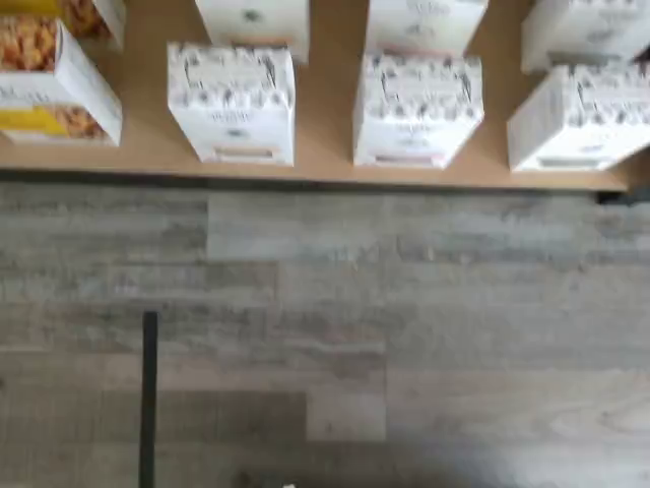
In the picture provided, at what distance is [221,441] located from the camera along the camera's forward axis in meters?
0.802

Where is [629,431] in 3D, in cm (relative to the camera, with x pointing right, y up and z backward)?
(39.2, -23.4, -81.9)

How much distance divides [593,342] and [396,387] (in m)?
0.275

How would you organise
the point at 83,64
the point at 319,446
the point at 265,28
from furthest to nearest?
1. the point at 319,446
2. the point at 265,28
3. the point at 83,64

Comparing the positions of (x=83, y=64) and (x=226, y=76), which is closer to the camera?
(x=226, y=76)

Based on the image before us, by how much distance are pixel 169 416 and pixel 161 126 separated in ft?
1.232

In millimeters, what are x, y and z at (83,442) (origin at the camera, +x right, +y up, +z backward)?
(-323, -242, -797)

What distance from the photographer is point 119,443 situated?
2.618ft

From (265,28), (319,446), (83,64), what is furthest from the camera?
(319,446)

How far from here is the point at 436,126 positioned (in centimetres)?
63.3

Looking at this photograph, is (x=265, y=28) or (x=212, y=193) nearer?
(x=265, y=28)

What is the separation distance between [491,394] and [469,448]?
0.248ft

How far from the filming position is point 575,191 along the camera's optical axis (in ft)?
2.853

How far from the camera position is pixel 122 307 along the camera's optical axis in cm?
82.4

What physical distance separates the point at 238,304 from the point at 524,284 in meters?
0.394

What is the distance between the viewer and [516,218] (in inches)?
33.87

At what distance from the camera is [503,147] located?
798 mm

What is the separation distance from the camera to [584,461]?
2.661 ft

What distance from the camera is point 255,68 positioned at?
1.986ft

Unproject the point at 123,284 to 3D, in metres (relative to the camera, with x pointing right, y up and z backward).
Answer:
(-0.284, -0.039, -0.829)

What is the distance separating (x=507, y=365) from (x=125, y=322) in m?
0.515

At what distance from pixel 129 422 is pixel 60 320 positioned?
0.536ft
